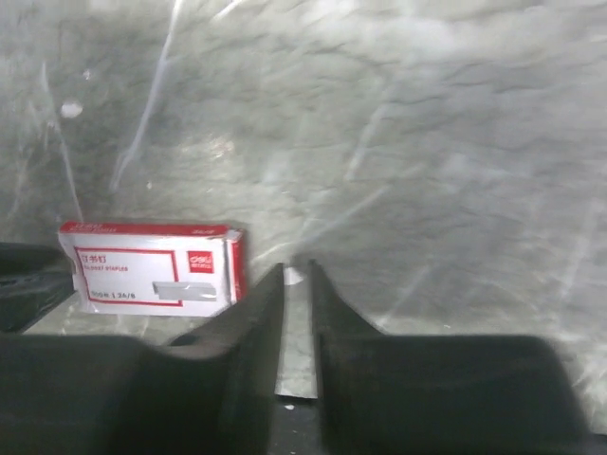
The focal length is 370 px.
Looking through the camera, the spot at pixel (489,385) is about 31mm away.
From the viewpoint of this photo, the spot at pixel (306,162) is 140mm away.
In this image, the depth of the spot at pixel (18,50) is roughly 129mm.
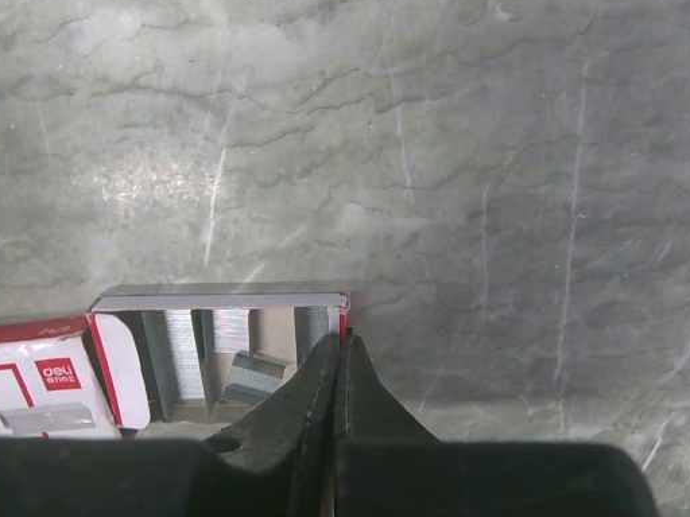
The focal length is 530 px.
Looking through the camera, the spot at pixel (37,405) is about 149mm away.
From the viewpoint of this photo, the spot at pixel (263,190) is 133mm away.
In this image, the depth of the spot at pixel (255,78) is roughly 122mm.
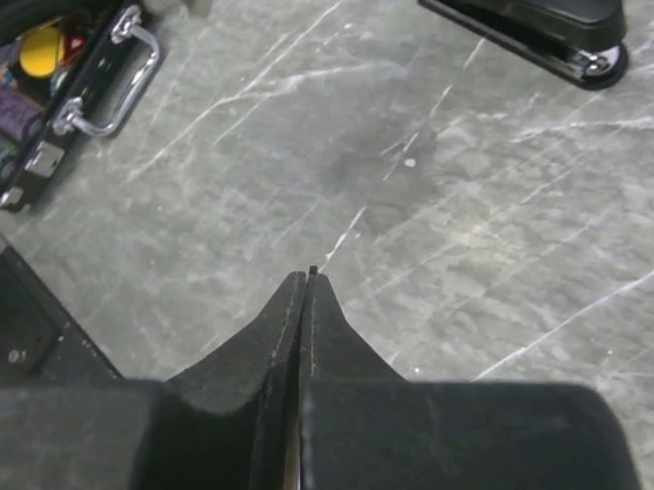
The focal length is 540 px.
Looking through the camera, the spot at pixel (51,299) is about 465mm away.
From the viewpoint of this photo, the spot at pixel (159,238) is 436mm away.
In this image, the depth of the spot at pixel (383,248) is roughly 363mm.
